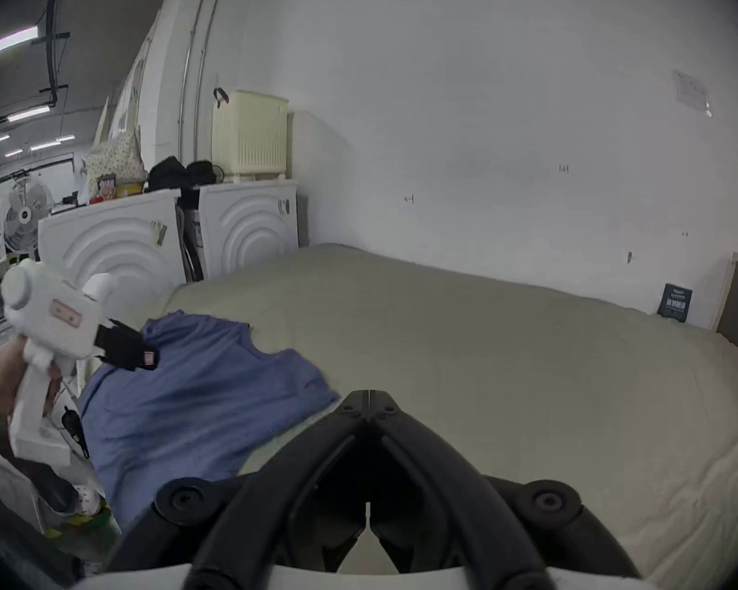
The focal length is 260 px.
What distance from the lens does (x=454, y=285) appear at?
33.90 inches

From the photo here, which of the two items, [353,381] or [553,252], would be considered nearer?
[353,381]

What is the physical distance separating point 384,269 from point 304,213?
2.431 ft

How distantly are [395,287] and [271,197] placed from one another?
77.7 cm

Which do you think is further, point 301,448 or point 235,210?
point 235,210

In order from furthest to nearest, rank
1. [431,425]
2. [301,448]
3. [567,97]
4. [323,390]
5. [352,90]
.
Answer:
[352,90] > [567,97] > [323,390] > [431,425] > [301,448]

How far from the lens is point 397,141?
1.039 meters

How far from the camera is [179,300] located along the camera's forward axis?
665 millimetres

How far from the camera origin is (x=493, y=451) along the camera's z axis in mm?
282

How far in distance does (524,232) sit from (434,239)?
38.3 centimetres

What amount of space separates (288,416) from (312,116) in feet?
4.814

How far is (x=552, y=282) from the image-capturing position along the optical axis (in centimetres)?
87.5

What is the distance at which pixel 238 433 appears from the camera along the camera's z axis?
0.997 ft

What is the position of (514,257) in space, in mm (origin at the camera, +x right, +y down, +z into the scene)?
(580, -142, 935)

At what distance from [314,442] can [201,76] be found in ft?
7.400

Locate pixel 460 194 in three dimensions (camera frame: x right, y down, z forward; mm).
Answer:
(372, -405, 977)

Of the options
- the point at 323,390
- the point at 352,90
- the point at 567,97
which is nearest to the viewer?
the point at 323,390

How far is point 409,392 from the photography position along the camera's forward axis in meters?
0.396

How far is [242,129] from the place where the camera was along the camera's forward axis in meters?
1.017

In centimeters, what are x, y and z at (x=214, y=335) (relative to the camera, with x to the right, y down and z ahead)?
(-34.0, 9.3, 51.6)

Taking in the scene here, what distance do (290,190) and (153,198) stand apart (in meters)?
0.697

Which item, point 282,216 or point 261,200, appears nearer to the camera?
point 261,200

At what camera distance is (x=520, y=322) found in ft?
1.997
